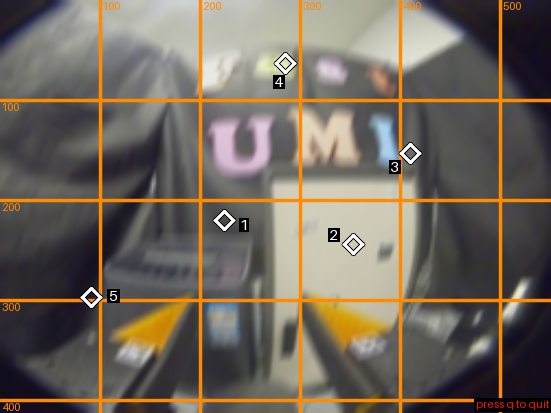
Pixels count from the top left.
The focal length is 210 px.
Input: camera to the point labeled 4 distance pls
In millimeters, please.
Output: 772 millimeters.
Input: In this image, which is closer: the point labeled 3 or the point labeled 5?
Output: The point labeled 5.
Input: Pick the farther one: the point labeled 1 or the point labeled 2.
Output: The point labeled 1.
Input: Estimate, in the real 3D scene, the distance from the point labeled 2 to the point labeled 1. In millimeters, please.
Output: 512 millimeters.
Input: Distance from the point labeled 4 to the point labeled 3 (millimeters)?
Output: 742 millimeters.
